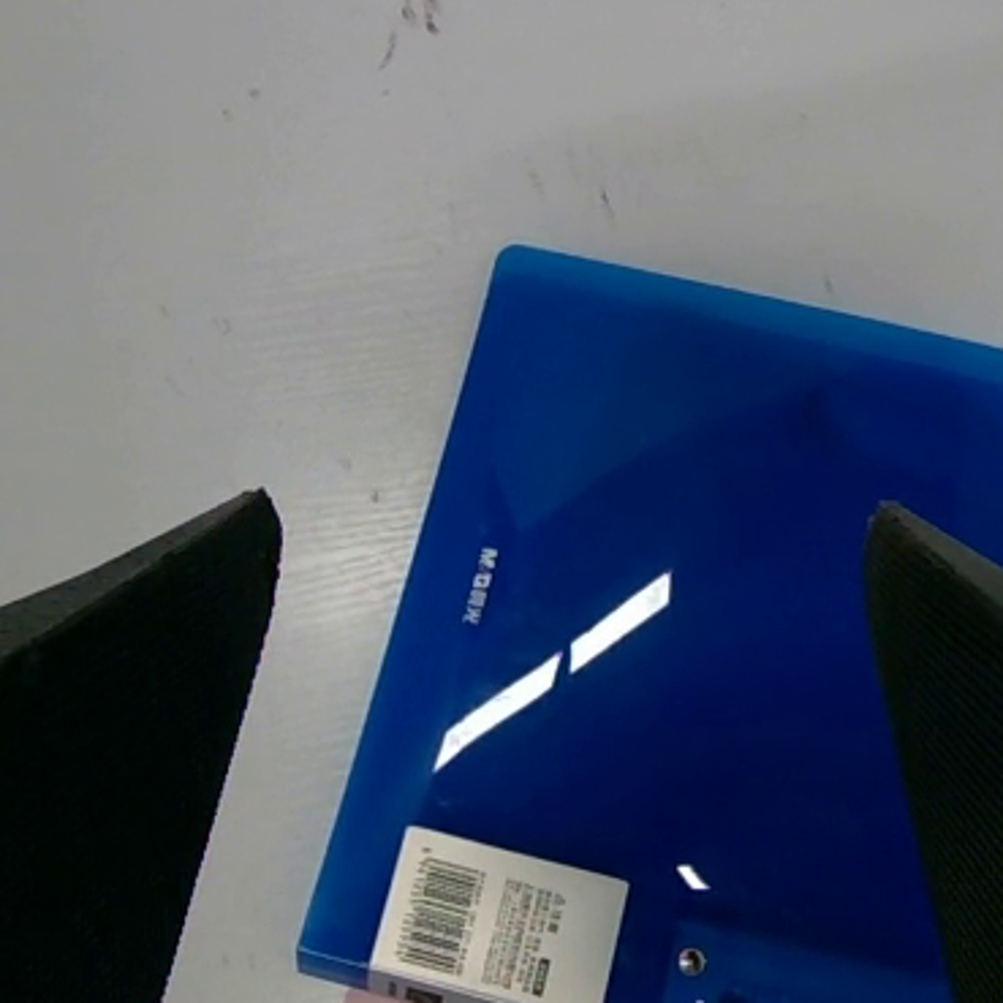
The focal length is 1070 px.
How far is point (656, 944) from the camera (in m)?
0.321
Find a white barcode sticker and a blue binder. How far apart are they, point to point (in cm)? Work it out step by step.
White barcode sticker: pixel (496, 939), depth ≈ 31.7 cm
Blue binder: pixel (629, 694), depth ≈ 34.0 cm
Difference across the image ≈ 7.9 cm
Depth difference = 34.0 − 31.7 = 2.3 cm
Total distance = √(difference across the image² + depth difference²) = √(7.9² + 2.3²) = 8.2 cm
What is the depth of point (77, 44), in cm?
39.4
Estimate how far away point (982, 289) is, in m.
0.376
